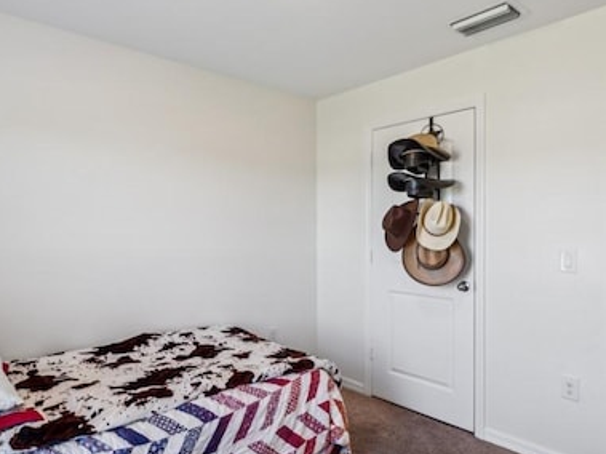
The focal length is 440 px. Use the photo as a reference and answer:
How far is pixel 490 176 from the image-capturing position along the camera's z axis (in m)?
2.77

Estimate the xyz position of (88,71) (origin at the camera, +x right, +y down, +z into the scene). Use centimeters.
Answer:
(-128, -93, 247)

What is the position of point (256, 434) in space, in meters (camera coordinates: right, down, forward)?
(-0.22, 0.93, 1.97)

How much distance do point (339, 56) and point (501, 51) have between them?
3.16 ft

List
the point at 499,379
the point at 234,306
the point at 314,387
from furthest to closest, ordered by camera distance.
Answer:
1. the point at 234,306
2. the point at 499,379
3. the point at 314,387

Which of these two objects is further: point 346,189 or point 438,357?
point 346,189

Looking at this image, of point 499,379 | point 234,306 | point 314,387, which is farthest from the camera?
point 234,306

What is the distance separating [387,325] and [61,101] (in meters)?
2.64

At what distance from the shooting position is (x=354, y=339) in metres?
3.55

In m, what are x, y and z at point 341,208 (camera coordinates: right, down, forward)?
(0.30, -0.16, 3.65)

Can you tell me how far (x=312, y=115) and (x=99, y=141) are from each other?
1885 millimetres

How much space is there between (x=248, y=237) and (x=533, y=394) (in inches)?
80.6

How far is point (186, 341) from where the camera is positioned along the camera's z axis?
8.66ft

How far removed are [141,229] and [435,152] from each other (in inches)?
76.3

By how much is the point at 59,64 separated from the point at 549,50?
274 cm

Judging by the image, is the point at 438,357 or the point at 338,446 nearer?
the point at 338,446

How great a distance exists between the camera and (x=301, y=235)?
12.2 ft

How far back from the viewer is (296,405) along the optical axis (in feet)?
7.08

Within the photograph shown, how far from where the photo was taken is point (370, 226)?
3396 millimetres

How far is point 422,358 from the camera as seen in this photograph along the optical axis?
312 cm

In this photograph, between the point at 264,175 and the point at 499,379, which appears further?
the point at 264,175

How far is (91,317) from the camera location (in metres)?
2.50

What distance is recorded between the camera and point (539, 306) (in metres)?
2.57
